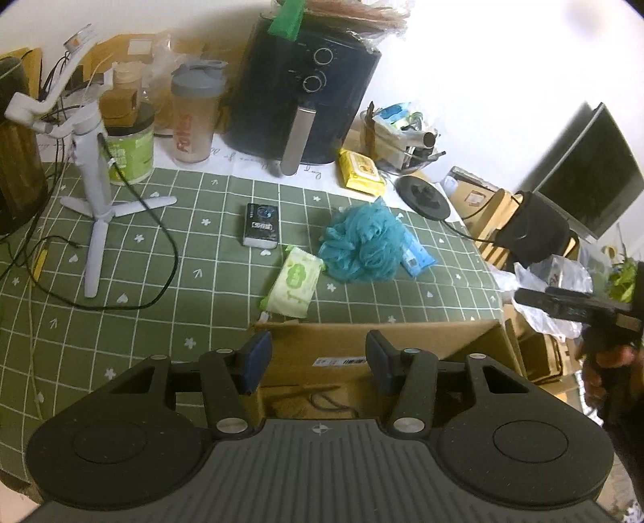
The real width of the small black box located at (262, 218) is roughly 5.2 cm.
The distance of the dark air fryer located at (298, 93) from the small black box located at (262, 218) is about 23.8 cm.
